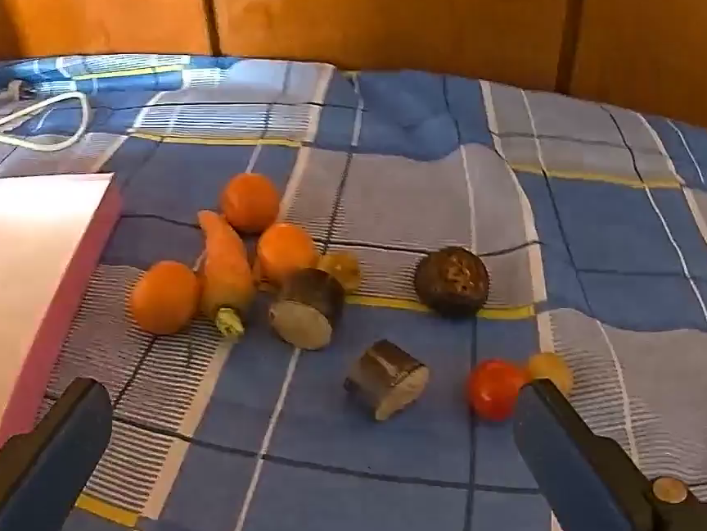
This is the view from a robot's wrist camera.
If the red tomato @ 496,380 is going to bump into the carrot @ 228,281 by moving sideways, it has to move which way in the picture, right or left? Answer: left
If a grasp were aimed at the exact centre of this view, on which side of the gripper would the red tomato @ 496,380 be, left or right? Answer: right
Reading across the image the way English is read, which one comes earlier, the dark round fruit @ 451,281 or the carrot @ 228,281? Answer: the carrot
